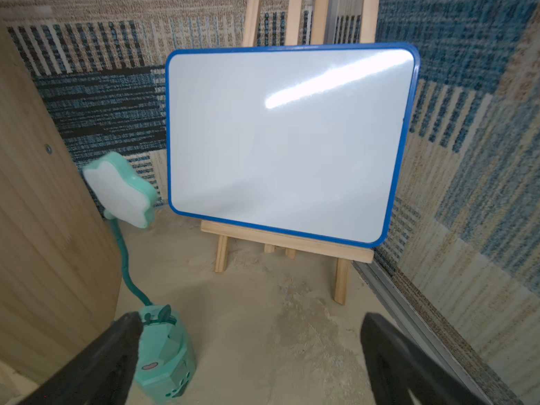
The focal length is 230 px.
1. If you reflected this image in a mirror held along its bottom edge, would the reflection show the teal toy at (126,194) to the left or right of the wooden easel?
Left
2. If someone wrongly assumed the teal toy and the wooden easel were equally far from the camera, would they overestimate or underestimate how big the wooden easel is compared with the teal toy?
Underestimate
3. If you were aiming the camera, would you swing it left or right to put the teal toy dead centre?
Left
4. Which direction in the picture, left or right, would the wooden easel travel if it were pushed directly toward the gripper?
Left
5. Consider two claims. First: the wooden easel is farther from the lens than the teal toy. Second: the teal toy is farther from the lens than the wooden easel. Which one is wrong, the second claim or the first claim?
The second claim
